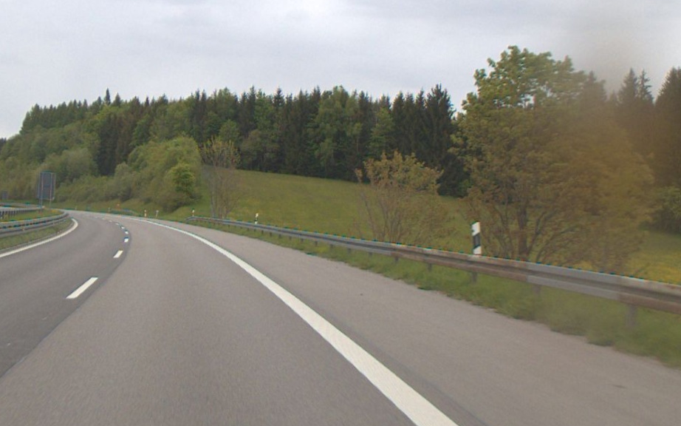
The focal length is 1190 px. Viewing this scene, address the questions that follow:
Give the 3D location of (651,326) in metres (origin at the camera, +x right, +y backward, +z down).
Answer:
(3.63, -14.44, 1.27)

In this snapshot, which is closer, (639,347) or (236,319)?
(639,347)

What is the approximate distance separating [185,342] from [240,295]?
7633mm

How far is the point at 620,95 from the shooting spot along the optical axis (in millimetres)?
41429

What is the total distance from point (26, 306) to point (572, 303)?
8.01m

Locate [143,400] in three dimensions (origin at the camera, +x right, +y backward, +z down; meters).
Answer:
(-1.56, -9.38, 1.42)

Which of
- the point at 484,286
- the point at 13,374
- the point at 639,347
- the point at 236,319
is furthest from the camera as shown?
the point at 484,286

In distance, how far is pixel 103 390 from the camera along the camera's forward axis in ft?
32.2

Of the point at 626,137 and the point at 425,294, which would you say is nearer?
the point at 425,294

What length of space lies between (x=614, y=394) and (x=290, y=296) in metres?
11.0

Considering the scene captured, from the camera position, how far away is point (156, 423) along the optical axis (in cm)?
847

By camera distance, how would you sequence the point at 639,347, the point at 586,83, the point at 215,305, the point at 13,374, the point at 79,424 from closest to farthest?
the point at 79,424
the point at 13,374
the point at 639,347
the point at 215,305
the point at 586,83

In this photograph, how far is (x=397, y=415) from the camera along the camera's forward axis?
29.6 ft

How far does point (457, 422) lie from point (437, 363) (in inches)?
128

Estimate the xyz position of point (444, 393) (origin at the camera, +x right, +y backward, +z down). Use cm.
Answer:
(85, -1005, 143)

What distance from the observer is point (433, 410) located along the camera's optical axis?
9267mm

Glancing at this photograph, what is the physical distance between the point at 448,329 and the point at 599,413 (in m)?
6.21

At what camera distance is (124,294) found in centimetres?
2091

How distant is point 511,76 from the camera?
138ft

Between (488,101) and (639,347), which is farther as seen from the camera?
(488,101)

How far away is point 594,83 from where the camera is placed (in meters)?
42.7

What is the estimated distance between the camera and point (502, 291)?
20359 mm

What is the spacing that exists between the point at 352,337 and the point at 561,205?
2730 cm
